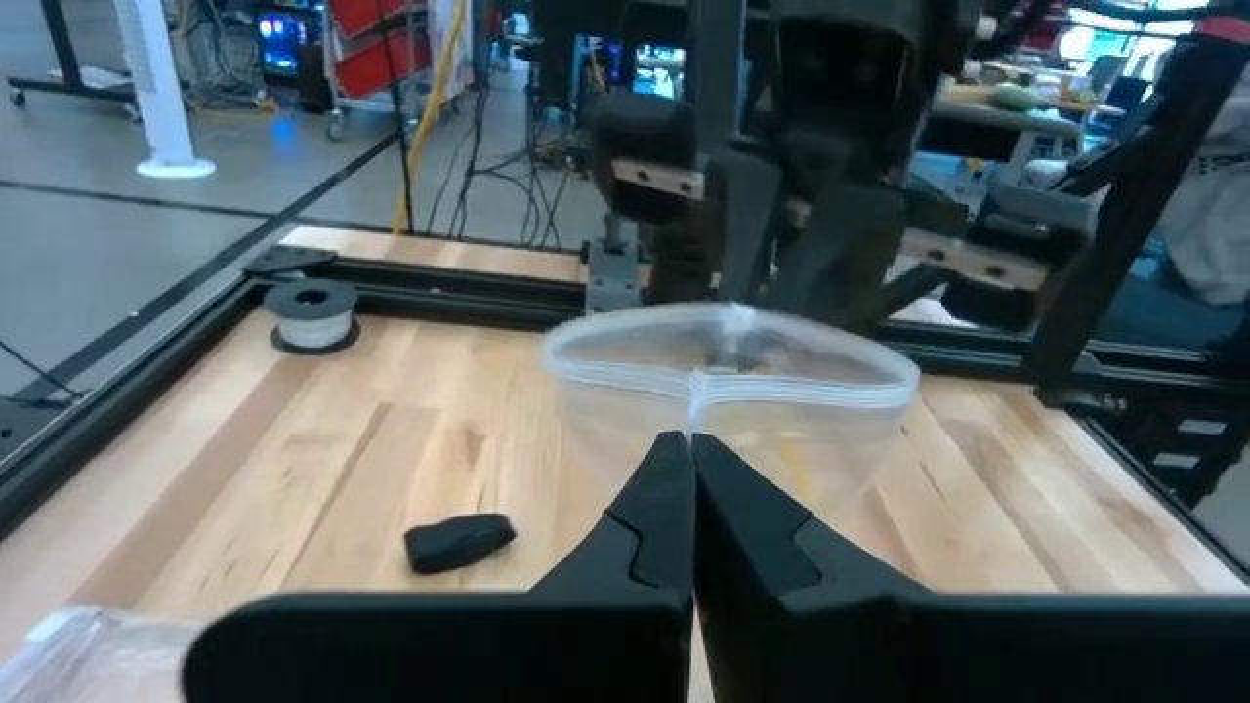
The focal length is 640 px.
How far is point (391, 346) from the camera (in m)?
0.512
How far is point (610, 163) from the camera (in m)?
0.270
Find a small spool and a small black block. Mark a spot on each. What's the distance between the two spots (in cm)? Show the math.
Small spool: pixel (309, 303), depth ≈ 49.8 cm
Small black block: pixel (454, 543), depth ≈ 33.3 cm
Difference in the image plane ≈ 21.4 cm
Depth difference = 49.8 − 33.3 = 16.5 cm
Straight-line distance = √(difference in the image plane² + depth difference²) = √(21.4² + 16.5²) = 27.0 cm
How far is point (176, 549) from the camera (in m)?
0.322
